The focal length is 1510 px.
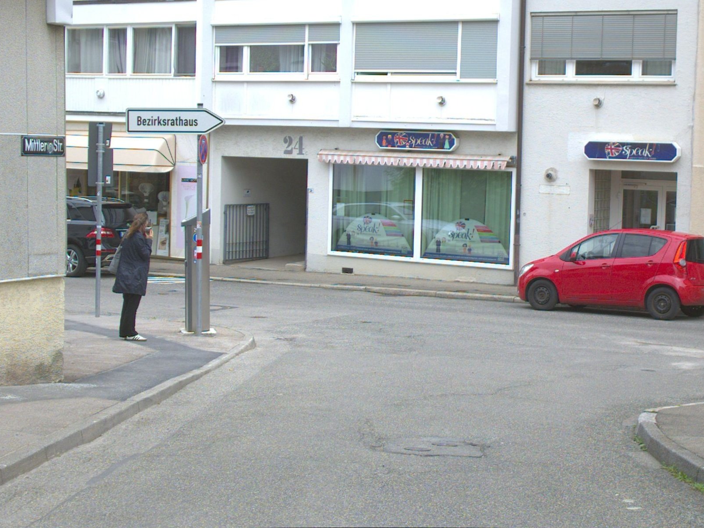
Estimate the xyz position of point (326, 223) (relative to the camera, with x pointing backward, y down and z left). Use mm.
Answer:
(-34843, -920, 589)

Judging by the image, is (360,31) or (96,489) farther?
(360,31)

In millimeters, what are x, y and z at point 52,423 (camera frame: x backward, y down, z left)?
(-11451, 1196, 2268)

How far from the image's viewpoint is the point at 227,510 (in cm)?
850

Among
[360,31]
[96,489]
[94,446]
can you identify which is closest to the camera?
[96,489]

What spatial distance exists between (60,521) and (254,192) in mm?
28916

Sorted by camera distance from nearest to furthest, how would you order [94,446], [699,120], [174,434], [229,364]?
[94,446], [174,434], [229,364], [699,120]

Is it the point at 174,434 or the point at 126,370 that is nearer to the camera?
the point at 174,434

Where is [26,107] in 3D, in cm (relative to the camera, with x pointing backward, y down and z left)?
(-1306, -134, 282)

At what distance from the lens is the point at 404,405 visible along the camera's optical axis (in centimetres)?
1450

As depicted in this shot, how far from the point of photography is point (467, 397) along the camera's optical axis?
619 inches

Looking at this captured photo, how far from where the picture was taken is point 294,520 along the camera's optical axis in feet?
27.2

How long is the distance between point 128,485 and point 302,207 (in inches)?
1160

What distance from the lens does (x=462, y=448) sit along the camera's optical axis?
39.4ft

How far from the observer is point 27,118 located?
13.1 m

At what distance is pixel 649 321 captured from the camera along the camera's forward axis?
26.4 meters

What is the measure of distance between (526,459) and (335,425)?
1938mm

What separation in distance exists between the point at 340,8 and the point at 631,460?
2330 cm

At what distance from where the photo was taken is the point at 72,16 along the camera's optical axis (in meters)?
13.4

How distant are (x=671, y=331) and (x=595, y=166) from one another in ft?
24.0

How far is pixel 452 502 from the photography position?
9118 millimetres

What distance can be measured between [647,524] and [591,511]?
0.47 metres
